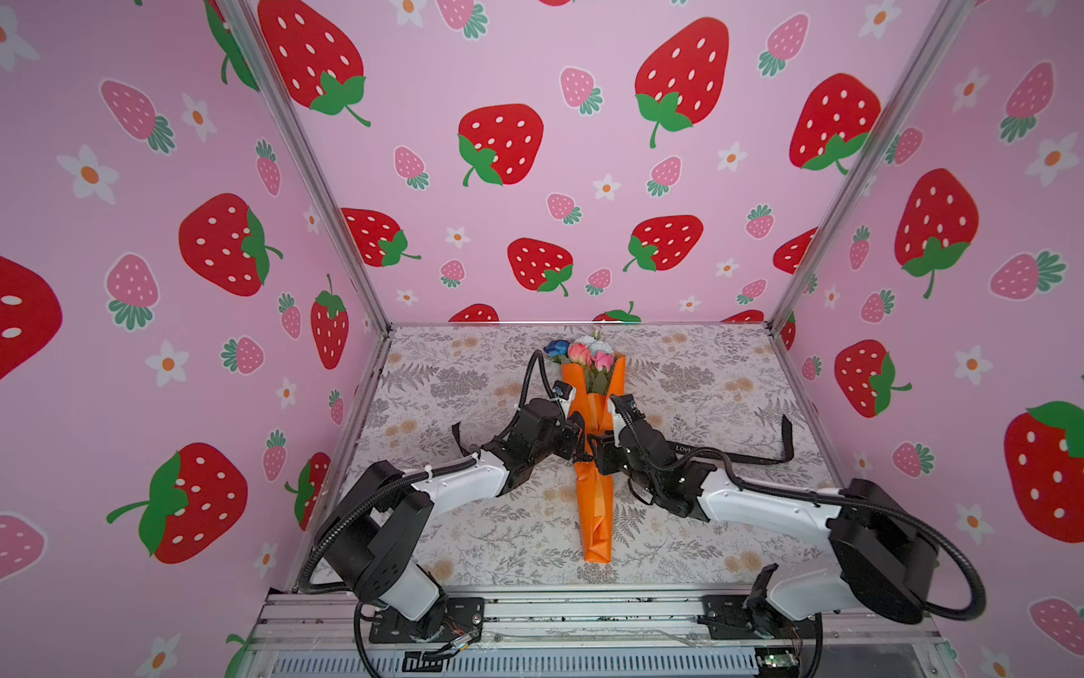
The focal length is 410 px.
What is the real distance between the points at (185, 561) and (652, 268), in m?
1.11
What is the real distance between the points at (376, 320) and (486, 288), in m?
0.35
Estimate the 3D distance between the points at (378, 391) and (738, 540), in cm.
93.1
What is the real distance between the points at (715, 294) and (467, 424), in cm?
79.2
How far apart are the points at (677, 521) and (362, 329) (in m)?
0.98
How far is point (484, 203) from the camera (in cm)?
97.7
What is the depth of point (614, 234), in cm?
106.0
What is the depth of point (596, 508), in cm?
83.7
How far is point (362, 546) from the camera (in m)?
0.45
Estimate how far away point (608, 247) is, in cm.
109.1
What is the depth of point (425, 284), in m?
1.17
